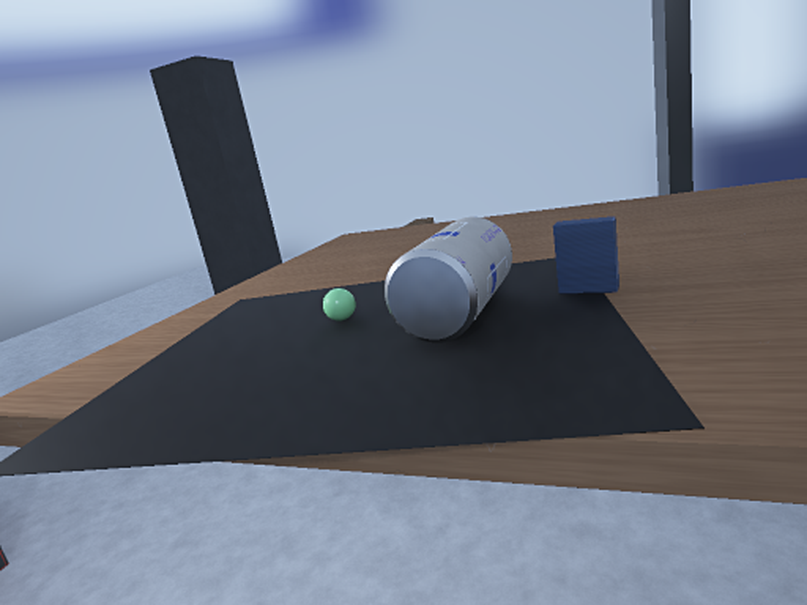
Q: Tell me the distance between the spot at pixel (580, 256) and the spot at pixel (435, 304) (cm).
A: 13
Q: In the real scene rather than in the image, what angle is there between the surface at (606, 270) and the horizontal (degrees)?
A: 90
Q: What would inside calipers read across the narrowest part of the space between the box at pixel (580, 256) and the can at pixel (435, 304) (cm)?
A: 4
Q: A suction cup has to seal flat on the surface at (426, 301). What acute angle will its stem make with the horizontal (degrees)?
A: 0
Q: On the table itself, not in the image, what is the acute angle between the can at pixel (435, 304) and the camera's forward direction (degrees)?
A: 26
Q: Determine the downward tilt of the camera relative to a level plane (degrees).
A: 16
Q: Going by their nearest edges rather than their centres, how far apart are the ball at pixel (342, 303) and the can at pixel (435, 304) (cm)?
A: 6
